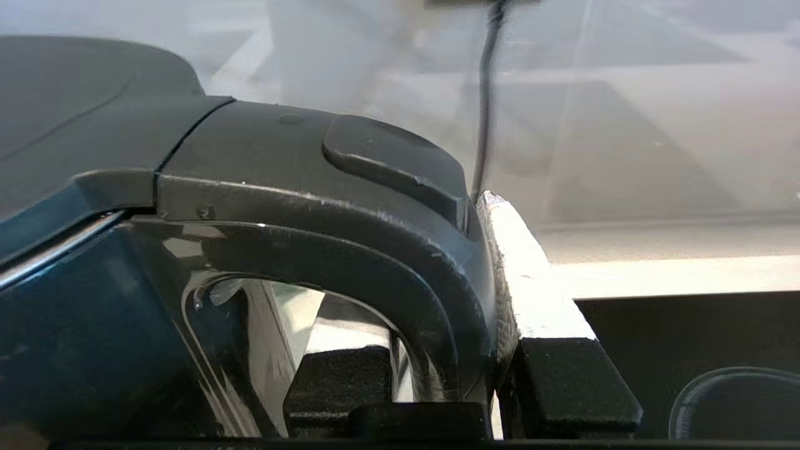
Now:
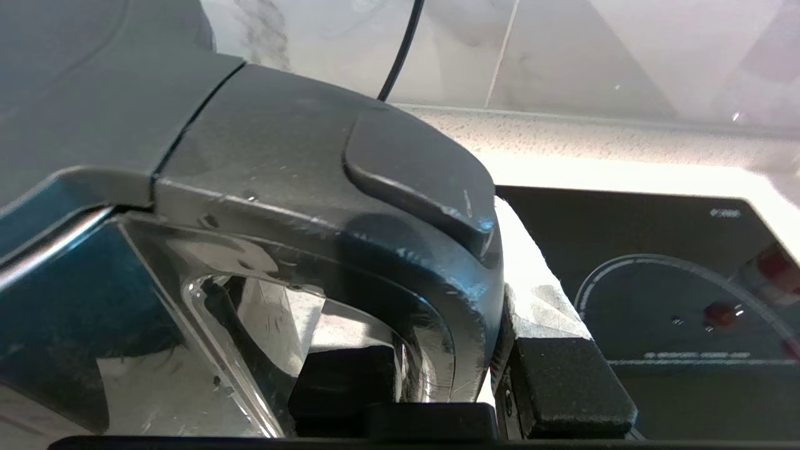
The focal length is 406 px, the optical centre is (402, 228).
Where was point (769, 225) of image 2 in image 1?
out of view
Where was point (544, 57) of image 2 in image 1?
[593, 176]
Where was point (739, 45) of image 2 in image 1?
[790, 142]
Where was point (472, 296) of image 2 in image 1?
moved
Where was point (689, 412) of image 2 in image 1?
out of view
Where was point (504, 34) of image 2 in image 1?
[552, 162]
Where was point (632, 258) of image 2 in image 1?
[726, 371]
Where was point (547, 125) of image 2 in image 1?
[605, 233]
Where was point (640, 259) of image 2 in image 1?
[735, 371]
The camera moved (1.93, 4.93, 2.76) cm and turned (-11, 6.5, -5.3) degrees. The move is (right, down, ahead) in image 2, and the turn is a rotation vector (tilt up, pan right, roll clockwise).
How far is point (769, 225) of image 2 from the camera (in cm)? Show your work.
Match in image 1: out of view, so can't triangulate
Estimated depth ≈ 43.2 cm
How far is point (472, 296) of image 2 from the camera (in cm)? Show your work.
Match in image 1: it moved, so can't triangulate
Estimated depth ≈ 7.3 cm
